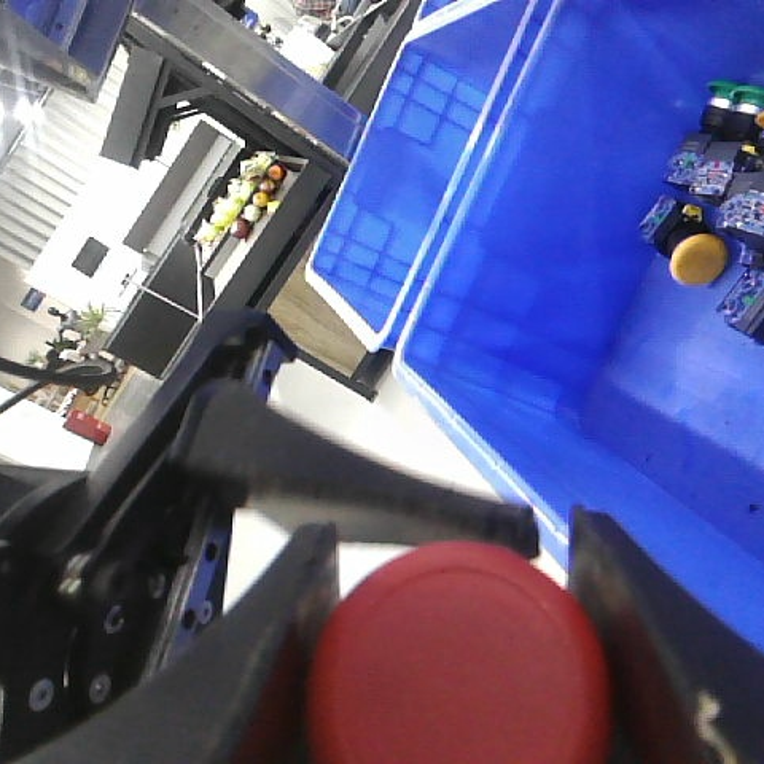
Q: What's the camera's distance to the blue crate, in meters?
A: about 0.603 meters
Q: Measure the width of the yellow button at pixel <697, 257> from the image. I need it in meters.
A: about 0.037 meters
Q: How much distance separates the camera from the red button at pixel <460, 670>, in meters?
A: about 0.087 meters
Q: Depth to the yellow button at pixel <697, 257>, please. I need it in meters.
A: about 0.527 meters
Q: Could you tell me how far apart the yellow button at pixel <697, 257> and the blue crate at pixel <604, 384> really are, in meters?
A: about 0.125 meters
